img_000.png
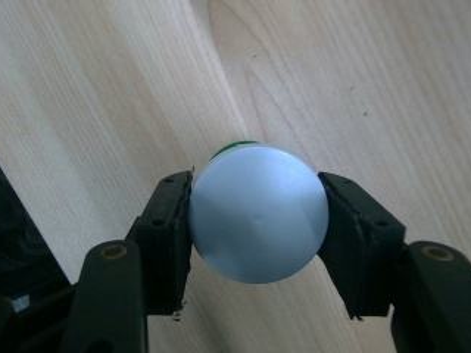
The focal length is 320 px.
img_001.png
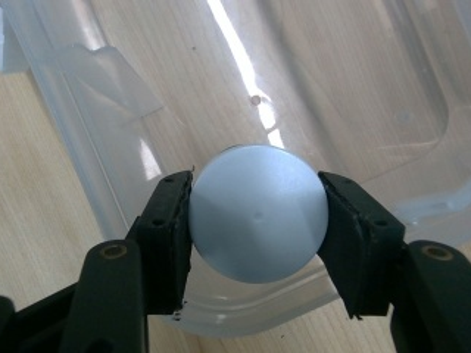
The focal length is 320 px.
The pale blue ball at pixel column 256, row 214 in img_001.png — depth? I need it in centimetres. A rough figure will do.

Roughly 8 cm from the viewpoint.

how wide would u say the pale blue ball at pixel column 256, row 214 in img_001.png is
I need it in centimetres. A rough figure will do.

It measures about 4 cm.

